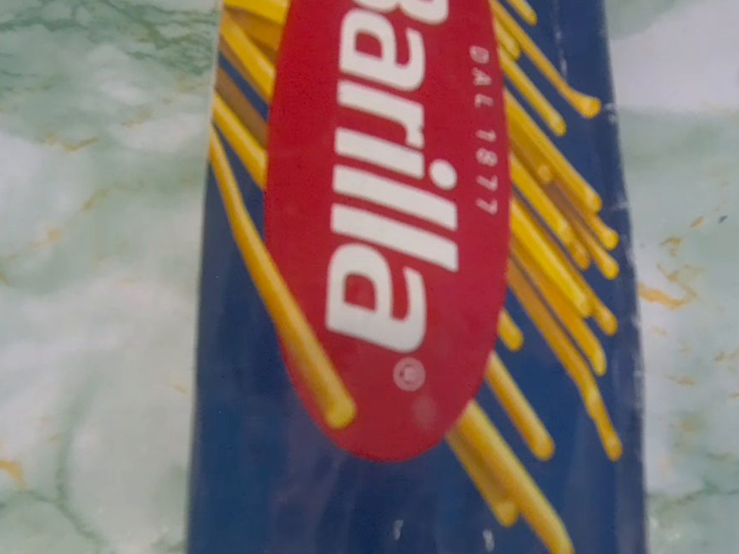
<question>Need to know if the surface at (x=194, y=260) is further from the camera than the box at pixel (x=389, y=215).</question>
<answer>yes</answer>
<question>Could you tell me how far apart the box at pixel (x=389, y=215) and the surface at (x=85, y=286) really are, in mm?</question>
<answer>Roughly 78 mm in a straight line.</answer>
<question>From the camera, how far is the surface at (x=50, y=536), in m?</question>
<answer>It's about 0.106 m away.</answer>
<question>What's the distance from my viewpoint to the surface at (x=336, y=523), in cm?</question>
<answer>The camera is 6.1 cm from the surface at (x=336, y=523).</answer>
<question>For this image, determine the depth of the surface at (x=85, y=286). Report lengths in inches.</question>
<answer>The surface at (x=85, y=286) sits about 4.8 in away.</answer>
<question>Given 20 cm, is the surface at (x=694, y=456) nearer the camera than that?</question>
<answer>yes</answer>
